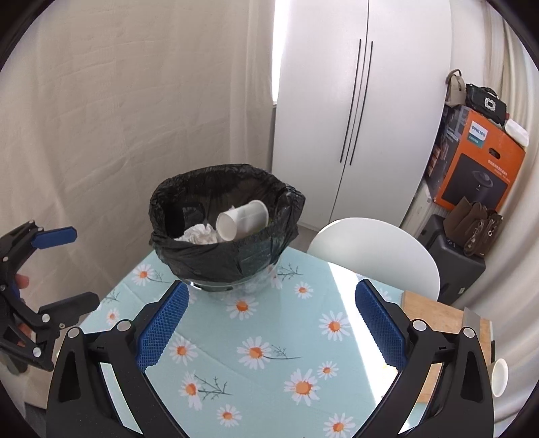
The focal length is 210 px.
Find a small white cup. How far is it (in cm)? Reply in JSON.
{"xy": [238, 222], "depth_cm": 36.3}
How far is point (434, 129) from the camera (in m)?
0.77
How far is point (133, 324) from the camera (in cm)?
6.5
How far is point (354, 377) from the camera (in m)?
0.26
